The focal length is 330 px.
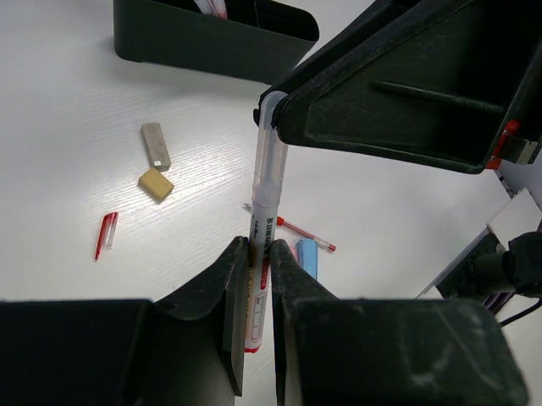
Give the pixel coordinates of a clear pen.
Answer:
(268, 182)

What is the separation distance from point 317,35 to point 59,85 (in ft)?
1.012

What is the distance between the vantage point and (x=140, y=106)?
39.2 cm

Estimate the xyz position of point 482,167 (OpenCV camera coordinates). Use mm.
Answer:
(79, -15, 124)

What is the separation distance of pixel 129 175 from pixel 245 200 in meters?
0.137

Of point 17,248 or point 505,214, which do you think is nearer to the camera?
point 17,248

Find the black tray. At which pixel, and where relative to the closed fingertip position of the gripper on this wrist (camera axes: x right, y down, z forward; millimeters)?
[212,46], offset (-68, -210, 247)

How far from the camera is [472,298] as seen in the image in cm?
52.9

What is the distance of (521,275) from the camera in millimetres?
451

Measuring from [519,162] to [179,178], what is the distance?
1.092 ft

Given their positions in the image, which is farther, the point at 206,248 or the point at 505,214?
the point at 505,214

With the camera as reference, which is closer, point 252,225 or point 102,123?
point 252,225

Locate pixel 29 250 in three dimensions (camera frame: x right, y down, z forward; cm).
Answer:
(-22.5, 3.9, 30.1)

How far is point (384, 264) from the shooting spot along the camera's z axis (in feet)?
1.585

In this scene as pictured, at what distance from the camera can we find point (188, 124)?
413 millimetres

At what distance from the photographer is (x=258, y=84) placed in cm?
48.1

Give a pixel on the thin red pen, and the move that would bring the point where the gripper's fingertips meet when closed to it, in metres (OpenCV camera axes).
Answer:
(307, 234), offset (0.051, 0.019, 0.288)

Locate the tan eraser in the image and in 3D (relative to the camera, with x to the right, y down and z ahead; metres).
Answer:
[156, 183], at (-0.128, -0.026, 0.361)

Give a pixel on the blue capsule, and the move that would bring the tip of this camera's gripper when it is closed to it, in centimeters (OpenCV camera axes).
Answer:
(306, 256), offset (4.8, 4.5, 26.7)

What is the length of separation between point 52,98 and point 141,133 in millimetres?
94

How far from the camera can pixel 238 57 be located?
421mm

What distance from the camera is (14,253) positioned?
0.296 meters
